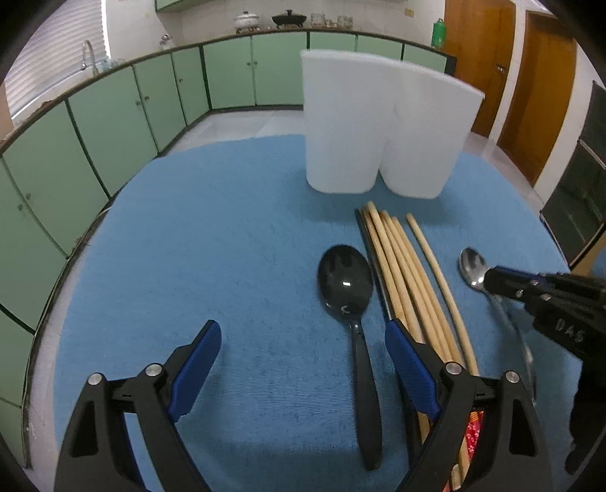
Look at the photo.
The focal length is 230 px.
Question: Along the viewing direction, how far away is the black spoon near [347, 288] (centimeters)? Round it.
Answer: 13

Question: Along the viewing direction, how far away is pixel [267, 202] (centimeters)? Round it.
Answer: 20

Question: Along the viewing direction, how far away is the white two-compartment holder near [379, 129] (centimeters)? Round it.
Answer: 14

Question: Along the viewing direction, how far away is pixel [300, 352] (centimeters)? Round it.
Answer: 12

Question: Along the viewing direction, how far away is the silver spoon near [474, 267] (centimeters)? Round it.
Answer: 15

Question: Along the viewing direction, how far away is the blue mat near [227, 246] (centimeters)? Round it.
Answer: 17

